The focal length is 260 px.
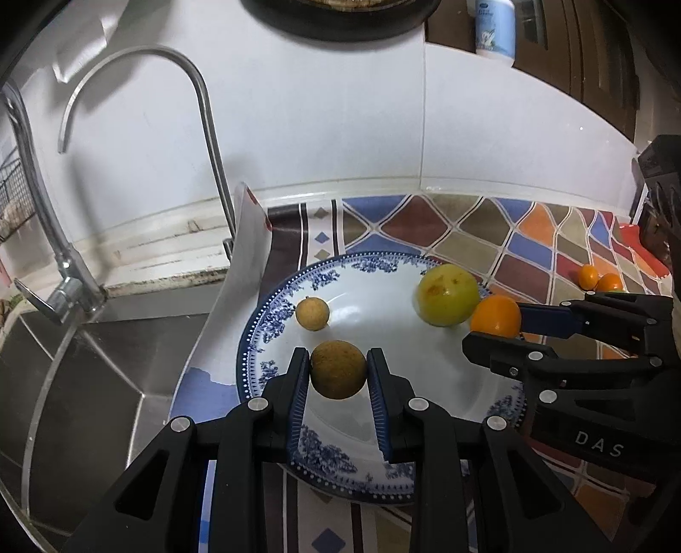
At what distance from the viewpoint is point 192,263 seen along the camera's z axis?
0.302 m

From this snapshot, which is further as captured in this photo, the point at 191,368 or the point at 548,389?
the point at 191,368

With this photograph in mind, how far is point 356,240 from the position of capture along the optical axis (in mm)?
306

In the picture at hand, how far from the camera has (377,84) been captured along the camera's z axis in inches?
8.90

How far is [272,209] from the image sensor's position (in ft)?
0.962

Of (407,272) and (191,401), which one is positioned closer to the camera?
(191,401)

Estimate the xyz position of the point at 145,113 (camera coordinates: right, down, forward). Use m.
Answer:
(-0.236, -0.216, 0.201)

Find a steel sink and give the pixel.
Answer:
[85,383]

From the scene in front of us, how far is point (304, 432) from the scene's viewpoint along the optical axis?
0.136 metres

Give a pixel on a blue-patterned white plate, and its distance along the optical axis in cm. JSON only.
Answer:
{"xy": [277, 319], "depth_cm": 20.5}

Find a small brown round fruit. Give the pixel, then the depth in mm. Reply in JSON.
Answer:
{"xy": [312, 314], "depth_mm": 194}

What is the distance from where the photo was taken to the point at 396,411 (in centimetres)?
7.5

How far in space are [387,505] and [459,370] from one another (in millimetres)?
105

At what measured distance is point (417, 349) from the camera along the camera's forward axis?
0.604 feet

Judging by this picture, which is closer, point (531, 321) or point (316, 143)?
point (531, 321)

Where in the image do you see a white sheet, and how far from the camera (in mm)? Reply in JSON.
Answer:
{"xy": [243, 277], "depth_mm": 217}

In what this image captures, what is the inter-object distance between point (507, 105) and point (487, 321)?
1.070ft

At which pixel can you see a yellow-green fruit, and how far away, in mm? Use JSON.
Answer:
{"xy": [447, 295], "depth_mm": 171}

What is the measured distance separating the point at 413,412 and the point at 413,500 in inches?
3.05

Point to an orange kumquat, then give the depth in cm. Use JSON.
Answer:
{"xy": [496, 316], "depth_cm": 12.6}

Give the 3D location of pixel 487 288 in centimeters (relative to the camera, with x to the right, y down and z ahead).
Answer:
(13.9, -0.1, 21.3)

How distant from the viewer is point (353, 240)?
12.13 inches

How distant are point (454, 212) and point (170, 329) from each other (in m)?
0.372
